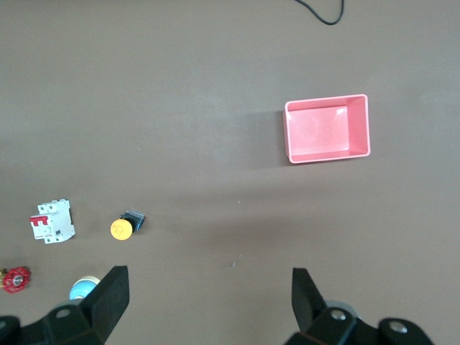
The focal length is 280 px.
Operator question: is the yellow cap @ [122, 228] to the gripper's left in this view? True or false? True.
Compute the distance along the gripper's forward axis from the finger tips to the yellow cap @ [122, 228]. Give it in millimetres. 341
